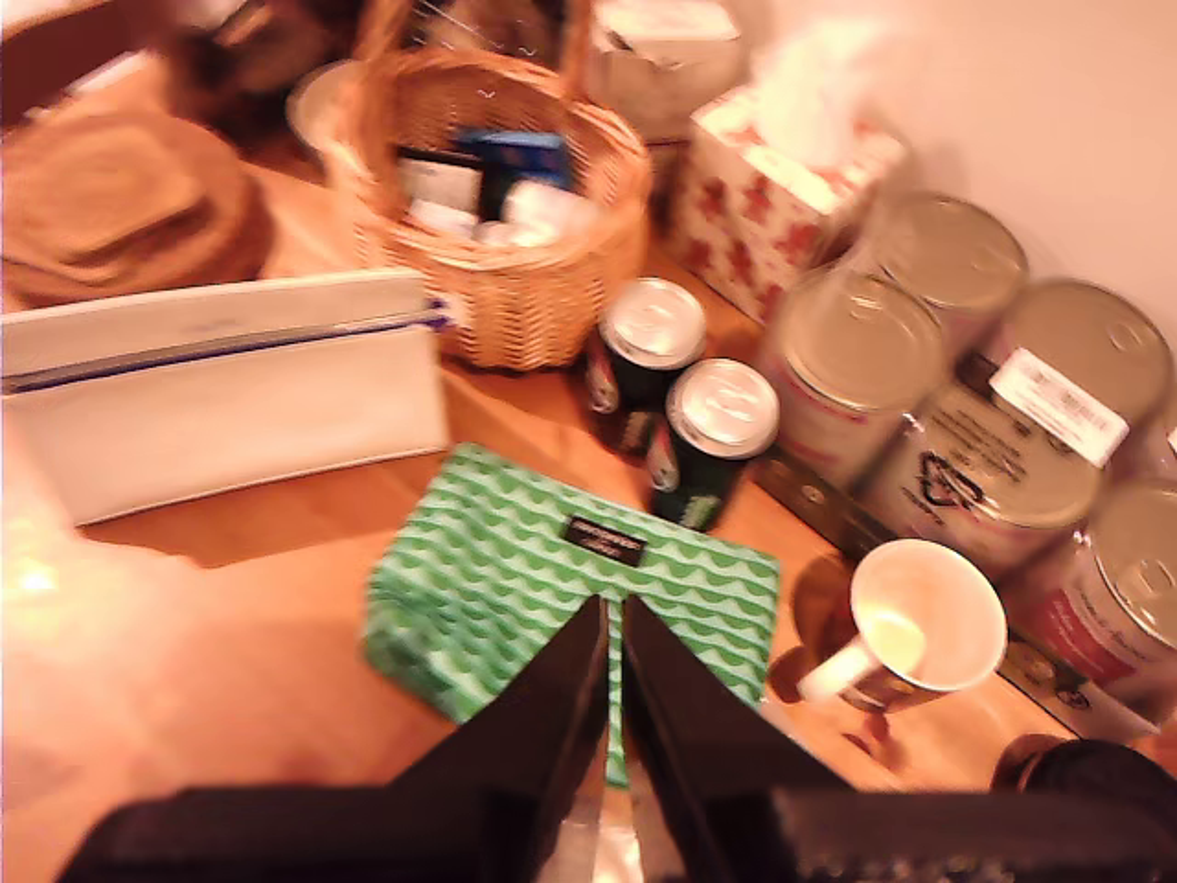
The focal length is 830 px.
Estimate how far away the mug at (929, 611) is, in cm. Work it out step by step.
True size ≈ 9.7 cm
Endpoints: (880, 711), (958, 554)
Size in the image = √((958 - 880)² + (711 - 554)²) = 175 px
Depth = focal length · true size / size in the image = 830 · 9.7 / 175 = 46.0 cm
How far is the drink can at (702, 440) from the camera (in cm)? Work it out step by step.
True size ≈ 5.0 cm
Endpoints: (666, 415), (741, 468)
Size in the image = √((741 - 666)² + (468 - 415)²) = 92 px
Depth = focal length · true size / size in the image = 830 · 5.0 / 92 = 45.1 cm
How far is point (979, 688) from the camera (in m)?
0.504
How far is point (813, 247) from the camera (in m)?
0.550
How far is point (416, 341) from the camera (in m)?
0.474
